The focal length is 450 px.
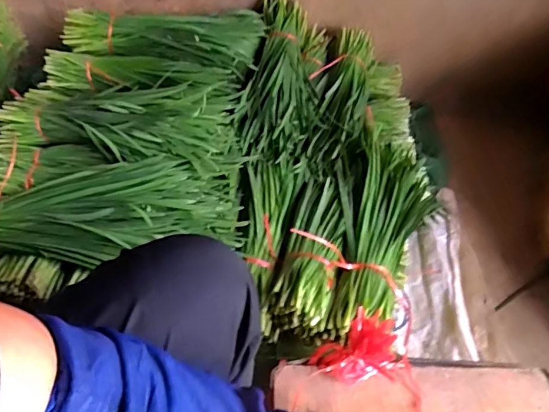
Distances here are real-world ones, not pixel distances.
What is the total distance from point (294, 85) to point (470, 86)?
57.8 centimetres

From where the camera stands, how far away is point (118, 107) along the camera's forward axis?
769 mm

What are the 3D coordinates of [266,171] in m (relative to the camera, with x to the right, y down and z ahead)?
(-0.015, -0.063, 0.833)

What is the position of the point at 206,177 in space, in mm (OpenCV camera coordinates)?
(-119, -50, 798)

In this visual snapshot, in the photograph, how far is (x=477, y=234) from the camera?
43.44 inches

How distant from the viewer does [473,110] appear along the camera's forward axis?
124.6cm

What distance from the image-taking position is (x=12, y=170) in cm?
74.6

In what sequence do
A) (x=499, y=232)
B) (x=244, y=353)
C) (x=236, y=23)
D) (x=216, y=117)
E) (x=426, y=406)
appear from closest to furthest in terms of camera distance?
(x=244, y=353) → (x=426, y=406) → (x=216, y=117) → (x=236, y=23) → (x=499, y=232)

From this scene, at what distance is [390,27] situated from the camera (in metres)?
1.113

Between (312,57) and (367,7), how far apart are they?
181mm

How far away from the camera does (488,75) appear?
120.0 centimetres

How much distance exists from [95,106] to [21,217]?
234mm

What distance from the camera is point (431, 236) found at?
0.997 m

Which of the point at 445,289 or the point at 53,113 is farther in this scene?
the point at 445,289

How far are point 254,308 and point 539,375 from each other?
1.356 ft

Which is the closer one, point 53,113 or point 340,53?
point 53,113

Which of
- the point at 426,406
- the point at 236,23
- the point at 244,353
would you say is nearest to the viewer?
the point at 244,353

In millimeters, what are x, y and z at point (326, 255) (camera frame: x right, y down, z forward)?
(83, 77, 714)

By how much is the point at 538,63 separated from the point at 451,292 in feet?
2.166

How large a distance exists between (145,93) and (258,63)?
0.276 metres

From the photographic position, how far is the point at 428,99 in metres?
1.262

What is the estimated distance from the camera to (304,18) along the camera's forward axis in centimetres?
106.5

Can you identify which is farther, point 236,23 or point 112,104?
point 236,23
